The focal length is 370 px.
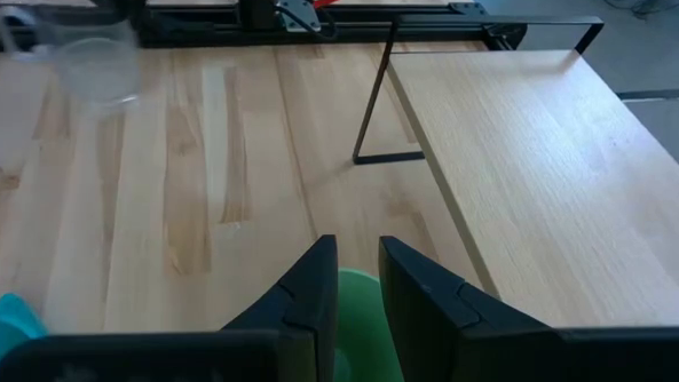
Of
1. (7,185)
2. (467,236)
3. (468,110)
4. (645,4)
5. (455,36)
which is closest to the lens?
(467,236)

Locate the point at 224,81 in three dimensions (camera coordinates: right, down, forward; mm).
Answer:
(-149, -142, 479)

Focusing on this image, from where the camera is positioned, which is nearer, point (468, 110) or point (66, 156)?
point (468, 110)

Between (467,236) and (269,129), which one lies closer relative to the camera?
(467,236)

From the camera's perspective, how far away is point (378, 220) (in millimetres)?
397

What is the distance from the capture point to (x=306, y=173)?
0.42 meters

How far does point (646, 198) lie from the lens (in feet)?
0.87

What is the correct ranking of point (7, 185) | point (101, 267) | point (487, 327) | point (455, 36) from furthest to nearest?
point (455, 36)
point (7, 185)
point (101, 267)
point (487, 327)

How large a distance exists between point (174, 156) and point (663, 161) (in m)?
0.45

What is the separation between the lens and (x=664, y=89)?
2.25m

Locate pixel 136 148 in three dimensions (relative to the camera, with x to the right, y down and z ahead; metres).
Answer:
(-0.222, -0.047, 0.401)

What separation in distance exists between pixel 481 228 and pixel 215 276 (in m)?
0.23

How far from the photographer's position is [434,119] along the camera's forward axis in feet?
0.91

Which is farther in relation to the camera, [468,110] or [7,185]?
[7,185]

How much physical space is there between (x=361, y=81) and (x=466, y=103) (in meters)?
0.25

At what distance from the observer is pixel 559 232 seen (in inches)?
9.30

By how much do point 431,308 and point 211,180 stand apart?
35.8 centimetres

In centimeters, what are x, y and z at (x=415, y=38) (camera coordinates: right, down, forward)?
(11.7, -23.8, 58.1)

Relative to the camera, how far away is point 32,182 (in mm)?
359

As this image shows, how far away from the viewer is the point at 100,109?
424 millimetres

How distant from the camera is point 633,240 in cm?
24.1

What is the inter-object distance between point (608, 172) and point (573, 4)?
3144 mm

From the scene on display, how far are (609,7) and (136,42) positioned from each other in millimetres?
3387
